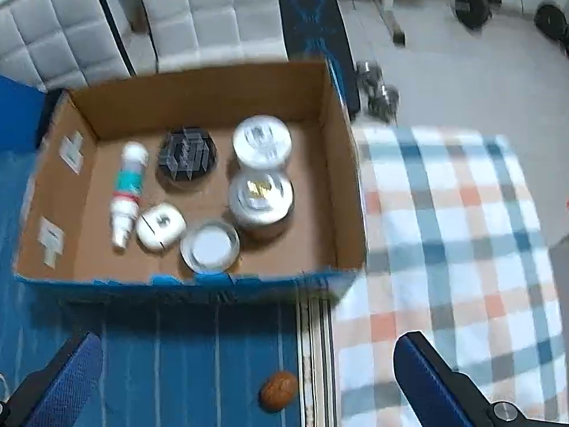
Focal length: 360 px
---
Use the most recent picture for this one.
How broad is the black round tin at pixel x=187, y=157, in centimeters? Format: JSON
{"answer_cm": 7.4}

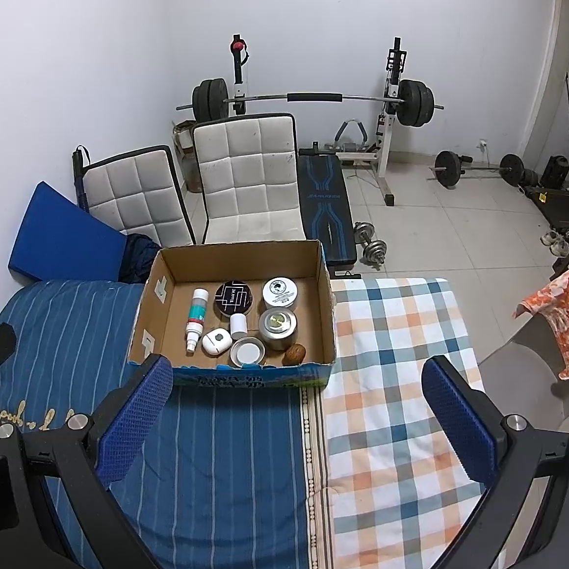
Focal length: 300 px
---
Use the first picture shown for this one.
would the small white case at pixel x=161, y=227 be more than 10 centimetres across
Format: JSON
{"answer": false}

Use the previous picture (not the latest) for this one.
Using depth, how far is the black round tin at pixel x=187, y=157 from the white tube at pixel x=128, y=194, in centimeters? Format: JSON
{"answer_cm": 8.6}

